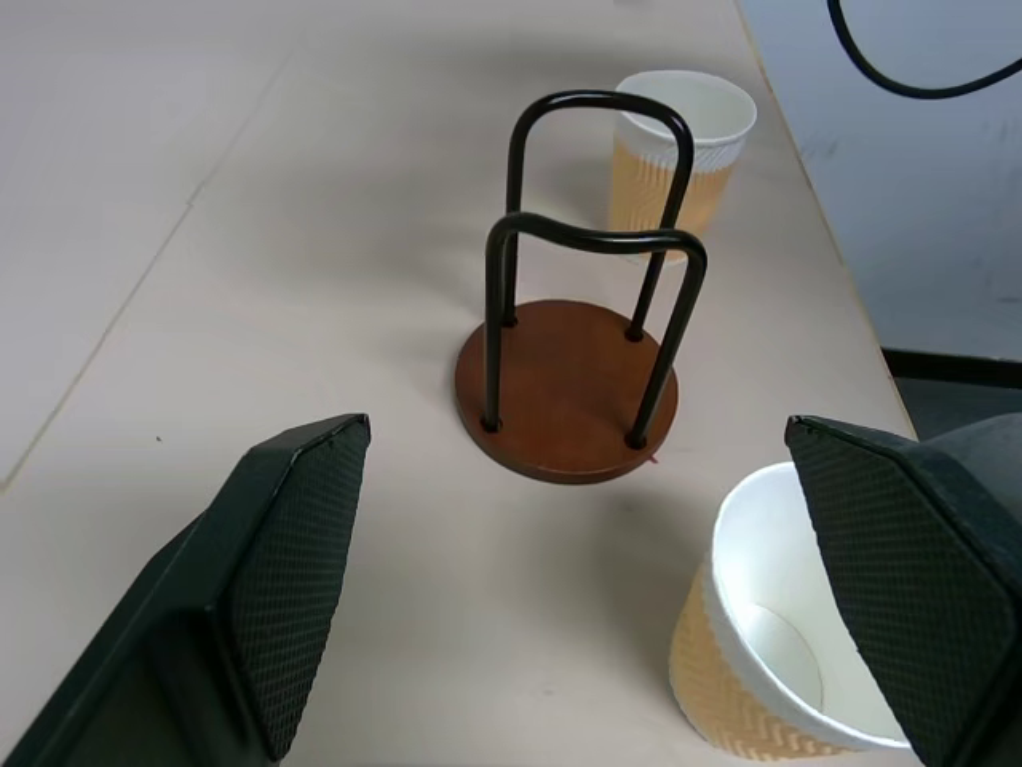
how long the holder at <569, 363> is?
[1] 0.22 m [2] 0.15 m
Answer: 2
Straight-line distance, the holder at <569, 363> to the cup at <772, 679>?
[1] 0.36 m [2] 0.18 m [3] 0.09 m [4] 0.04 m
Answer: 2
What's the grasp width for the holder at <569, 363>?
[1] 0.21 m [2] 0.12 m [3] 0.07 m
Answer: 3
